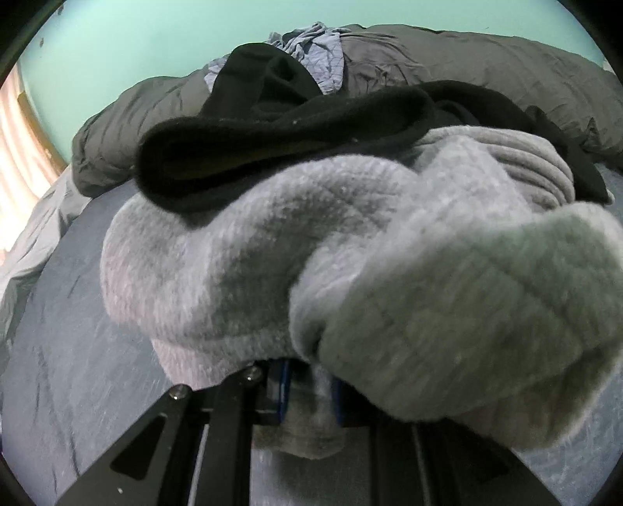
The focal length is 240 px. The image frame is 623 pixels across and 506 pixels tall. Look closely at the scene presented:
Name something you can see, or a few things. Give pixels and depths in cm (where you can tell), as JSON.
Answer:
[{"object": "light blue garment", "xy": [312, 58]}, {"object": "black garment", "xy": [272, 140]}, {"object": "crumpled grey fleece garment", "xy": [272, 280], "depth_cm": 8.3}]

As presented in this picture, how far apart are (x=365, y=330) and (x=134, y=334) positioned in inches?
9.37

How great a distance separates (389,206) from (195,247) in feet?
0.243

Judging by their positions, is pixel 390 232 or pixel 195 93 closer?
pixel 390 232

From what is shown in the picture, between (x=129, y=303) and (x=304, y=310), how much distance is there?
0.094 m

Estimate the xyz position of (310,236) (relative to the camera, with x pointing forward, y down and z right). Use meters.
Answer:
(0.078, -0.010, 0.000)

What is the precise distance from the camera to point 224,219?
7.9 centimetres

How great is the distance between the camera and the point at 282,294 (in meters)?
0.086

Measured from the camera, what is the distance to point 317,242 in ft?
0.261

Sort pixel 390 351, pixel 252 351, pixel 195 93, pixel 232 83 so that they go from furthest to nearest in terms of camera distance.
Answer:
pixel 195 93 → pixel 232 83 → pixel 252 351 → pixel 390 351

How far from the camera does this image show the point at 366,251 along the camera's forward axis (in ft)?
0.240

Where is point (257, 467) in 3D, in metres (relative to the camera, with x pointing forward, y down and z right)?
(0.107, 0.122, -0.033)

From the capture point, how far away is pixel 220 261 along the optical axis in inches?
3.04

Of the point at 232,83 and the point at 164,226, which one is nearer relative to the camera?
the point at 164,226

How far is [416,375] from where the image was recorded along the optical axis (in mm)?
58

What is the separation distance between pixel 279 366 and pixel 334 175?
0.074 meters

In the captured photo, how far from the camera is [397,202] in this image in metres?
0.073

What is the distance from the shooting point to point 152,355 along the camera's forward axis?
0.563 feet
